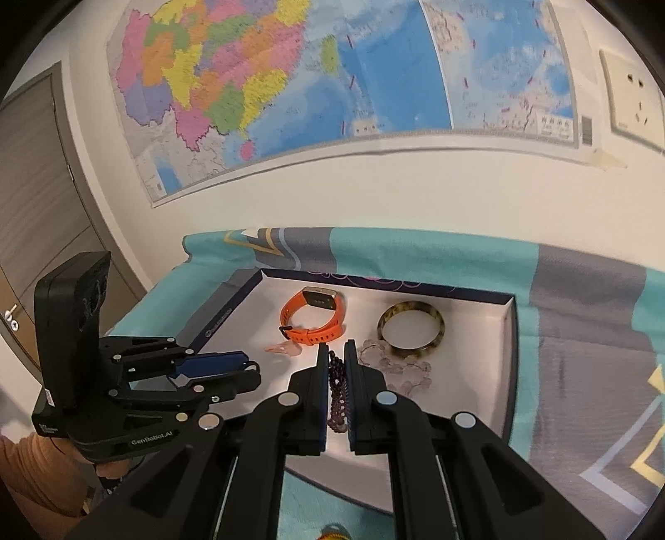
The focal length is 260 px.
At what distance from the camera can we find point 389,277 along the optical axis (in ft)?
1.02

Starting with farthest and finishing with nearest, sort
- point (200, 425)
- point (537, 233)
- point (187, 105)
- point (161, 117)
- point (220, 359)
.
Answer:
point (161, 117) > point (187, 105) > point (537, 233) > point (220, 359) > point (200, 425)

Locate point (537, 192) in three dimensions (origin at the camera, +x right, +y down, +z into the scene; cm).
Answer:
(20.1, -9.4, 18.0)

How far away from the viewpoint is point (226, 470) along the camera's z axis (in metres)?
0.05

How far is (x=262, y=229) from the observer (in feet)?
1.31

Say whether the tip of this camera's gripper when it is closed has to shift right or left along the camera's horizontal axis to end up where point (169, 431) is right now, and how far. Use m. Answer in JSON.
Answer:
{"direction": "left", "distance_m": 0.089}

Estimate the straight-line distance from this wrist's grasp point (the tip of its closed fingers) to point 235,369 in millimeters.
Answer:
106

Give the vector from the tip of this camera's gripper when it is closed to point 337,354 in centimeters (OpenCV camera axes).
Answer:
(0.2, 2.5, 10.0)

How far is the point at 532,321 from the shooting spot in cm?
18.2

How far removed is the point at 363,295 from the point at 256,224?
256mm

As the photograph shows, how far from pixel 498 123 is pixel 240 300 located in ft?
1.14

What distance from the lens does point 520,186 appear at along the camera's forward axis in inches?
7.37

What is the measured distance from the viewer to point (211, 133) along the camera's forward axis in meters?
0.32

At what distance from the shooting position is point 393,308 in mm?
241

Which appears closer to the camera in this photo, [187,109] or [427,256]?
[427,256]

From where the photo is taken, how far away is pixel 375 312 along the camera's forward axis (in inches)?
9.93

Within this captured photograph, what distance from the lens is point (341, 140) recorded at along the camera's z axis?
0.832ft

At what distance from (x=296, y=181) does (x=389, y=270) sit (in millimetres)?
171

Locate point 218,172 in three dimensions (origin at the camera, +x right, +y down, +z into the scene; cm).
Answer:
(-20.2, -20.1, 37.7)

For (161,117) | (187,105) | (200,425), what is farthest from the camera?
(161,117)

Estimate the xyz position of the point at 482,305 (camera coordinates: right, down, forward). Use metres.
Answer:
(0.134, 0.017, 0.203)

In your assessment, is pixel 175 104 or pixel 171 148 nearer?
pixel 175 104

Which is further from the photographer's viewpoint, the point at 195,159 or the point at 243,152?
the point at 195,159

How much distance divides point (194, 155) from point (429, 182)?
0.41 meters

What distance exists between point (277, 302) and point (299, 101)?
0.815ft

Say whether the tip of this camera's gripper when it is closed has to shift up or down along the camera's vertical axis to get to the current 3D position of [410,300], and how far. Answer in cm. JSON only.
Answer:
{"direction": "up", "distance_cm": 2.4}

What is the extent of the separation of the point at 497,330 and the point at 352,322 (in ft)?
0.47
